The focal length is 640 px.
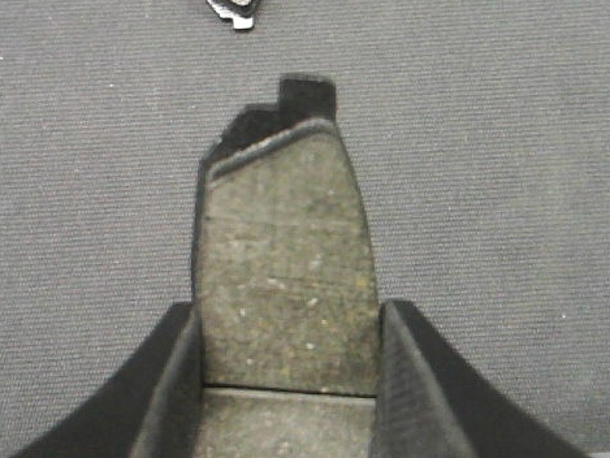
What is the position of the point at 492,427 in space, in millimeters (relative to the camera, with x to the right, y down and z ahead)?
(23, 24, 81)

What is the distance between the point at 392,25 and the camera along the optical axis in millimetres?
317

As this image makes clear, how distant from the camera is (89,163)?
0.309m

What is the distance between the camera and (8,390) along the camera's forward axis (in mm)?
300

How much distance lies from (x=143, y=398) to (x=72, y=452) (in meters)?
0.014

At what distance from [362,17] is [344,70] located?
0.029 metres

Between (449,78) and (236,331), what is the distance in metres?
0.236

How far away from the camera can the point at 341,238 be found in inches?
4.64

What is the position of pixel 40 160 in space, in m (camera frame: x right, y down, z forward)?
(-0.127, -0.033, 0.309)

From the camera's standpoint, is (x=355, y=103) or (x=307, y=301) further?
(x=355, y=103)

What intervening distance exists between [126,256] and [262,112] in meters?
0.198

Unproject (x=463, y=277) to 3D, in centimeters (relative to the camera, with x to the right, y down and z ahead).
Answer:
(7.5, 2.3, 30.8)

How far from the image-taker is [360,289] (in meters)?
0.118

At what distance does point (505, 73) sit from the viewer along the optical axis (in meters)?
0.317

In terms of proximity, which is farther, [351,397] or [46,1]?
[46,1]

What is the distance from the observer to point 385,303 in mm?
120

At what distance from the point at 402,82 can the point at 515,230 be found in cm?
9.0

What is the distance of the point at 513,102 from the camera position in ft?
1.035

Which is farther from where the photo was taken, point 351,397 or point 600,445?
point 600,445

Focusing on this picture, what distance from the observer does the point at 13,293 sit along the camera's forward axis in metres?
0.303

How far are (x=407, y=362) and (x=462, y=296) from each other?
0.213m
